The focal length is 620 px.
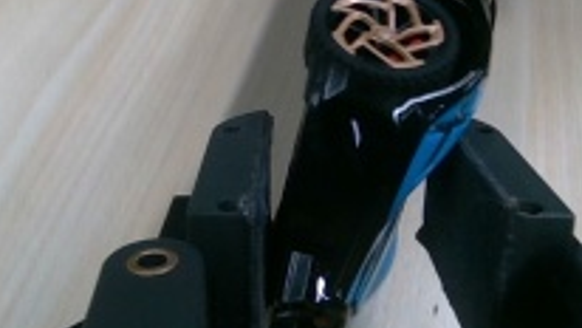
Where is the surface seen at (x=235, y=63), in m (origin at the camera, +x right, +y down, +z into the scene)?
(-0.015, -0.028, 0.167)

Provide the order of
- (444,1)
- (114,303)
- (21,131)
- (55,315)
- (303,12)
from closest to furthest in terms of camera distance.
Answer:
(114,303) → (444,1) → (55,315) → (21,131) → (303,12)

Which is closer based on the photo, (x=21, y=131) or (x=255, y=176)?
(x=255, y=176)

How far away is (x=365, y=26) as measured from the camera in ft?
0.26

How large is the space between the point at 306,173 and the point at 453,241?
0.02 m

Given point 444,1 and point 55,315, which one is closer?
point 444,1

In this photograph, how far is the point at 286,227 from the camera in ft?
0.29

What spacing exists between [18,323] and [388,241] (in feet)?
0.25

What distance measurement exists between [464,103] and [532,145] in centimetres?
9.7

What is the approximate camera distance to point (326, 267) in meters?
0.09

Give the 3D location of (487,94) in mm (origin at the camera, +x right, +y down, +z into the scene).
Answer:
(56, -20, 174)

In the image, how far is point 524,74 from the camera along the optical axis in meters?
0.18

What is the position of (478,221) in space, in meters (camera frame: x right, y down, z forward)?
(0.025, 0.008, 0.081)

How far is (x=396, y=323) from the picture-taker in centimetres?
13.3

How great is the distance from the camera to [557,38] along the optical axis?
0.632 feet

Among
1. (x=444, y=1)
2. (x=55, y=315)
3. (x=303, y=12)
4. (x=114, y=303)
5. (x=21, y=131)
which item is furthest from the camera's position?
(x=303, y=12)

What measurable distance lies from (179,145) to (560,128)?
105mm

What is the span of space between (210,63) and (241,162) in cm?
8.7

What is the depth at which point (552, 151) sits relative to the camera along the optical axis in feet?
0.54

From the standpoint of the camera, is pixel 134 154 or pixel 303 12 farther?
pixel 303 12

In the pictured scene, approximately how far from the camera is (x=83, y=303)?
0.13m

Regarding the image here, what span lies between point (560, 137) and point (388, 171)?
108 mm

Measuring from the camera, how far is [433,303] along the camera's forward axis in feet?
0.45
